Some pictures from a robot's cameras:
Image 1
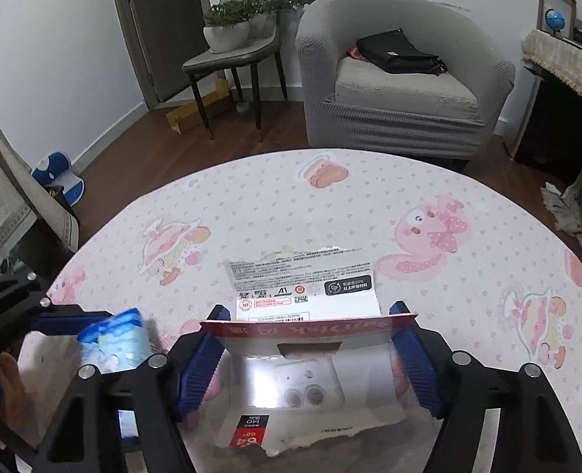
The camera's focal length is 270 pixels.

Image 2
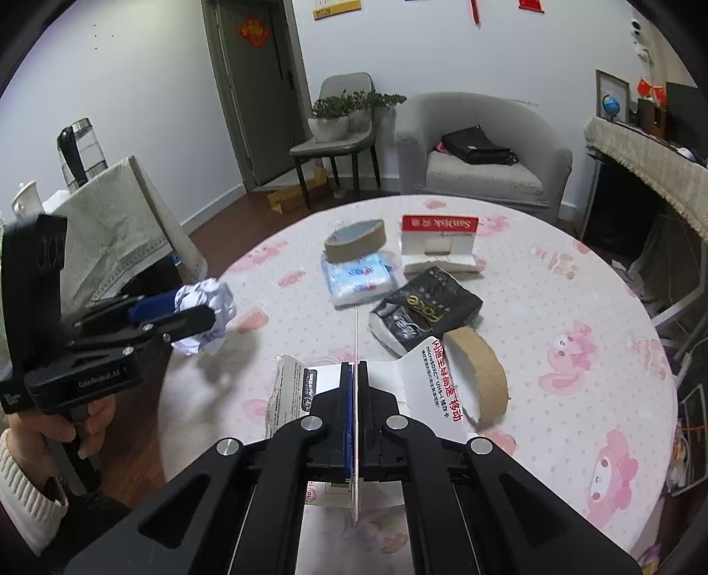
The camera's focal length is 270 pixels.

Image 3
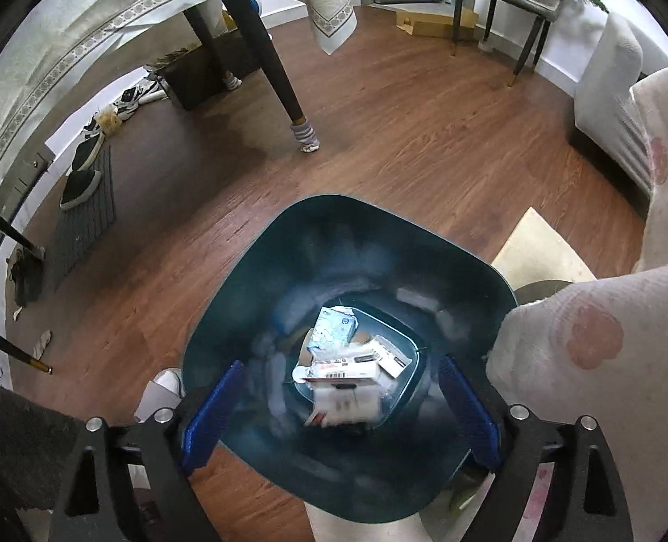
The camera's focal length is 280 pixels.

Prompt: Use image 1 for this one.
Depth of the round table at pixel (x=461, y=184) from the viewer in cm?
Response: 17.4 centimeters.

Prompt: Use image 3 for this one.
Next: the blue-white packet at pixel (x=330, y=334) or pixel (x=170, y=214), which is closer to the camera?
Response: The blue-white packet at pixel (x=330, y=334), by the look of it.

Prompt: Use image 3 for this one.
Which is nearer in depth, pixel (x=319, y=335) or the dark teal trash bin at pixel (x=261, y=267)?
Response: That's the dark teal trash bin at pixel (x=261, y=267).

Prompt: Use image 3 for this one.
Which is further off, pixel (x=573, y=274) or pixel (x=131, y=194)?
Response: That would be pixel (x=131, y=194).

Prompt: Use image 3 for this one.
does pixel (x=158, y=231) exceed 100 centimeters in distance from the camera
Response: nope

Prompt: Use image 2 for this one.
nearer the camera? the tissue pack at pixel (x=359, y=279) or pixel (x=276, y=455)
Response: Looks like pixel (x=276, y=455).

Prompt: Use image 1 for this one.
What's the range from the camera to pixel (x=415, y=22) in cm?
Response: It's about 78.6 centimeters away.

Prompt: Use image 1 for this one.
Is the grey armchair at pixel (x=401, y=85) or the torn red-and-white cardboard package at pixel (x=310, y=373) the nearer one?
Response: The torn red-and-white cardboard package is nearer the lens.

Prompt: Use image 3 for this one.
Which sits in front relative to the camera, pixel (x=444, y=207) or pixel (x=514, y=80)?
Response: Closer: pixel (x=444, y=207)

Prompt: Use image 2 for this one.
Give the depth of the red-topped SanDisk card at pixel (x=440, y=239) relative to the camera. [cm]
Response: It's about 25.1 centimeters away.

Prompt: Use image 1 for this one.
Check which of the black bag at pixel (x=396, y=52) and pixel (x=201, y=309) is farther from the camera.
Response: My answer is the black bag at pixel (x=396, y=52).

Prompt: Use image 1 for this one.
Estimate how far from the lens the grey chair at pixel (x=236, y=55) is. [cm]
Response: 91.7 centimeters from the camera.

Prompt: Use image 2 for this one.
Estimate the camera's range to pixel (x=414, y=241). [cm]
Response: It's about 25.6 centimeters away.

